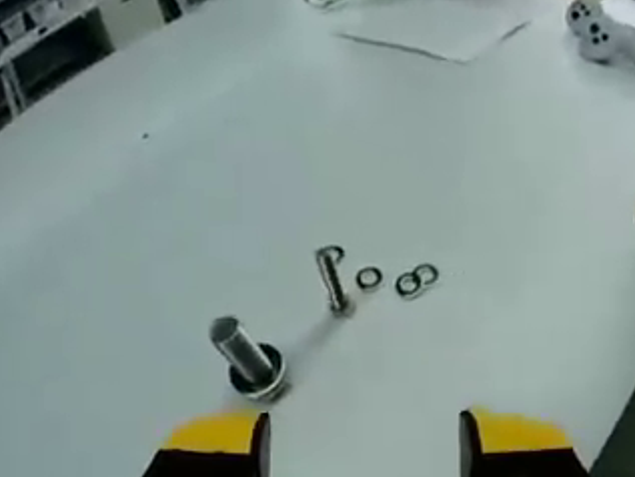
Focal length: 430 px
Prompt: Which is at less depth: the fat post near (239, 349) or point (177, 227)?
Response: The fat post near (239, 349)

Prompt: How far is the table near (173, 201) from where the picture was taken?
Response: 42 centimetres

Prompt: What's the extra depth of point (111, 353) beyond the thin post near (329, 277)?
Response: 5 centimetres

